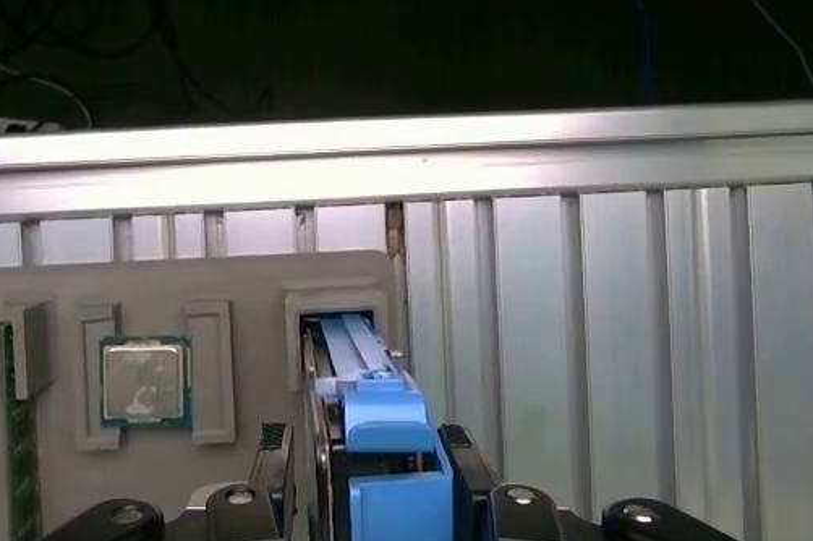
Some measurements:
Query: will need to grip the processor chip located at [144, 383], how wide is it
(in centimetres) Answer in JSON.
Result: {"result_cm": 3.7}
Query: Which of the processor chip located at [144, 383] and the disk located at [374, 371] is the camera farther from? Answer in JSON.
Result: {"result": "processor chip"}
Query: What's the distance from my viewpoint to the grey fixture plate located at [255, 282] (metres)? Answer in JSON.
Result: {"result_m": 0.274}
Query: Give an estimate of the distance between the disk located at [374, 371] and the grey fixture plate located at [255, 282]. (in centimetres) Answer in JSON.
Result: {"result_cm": 11.9}
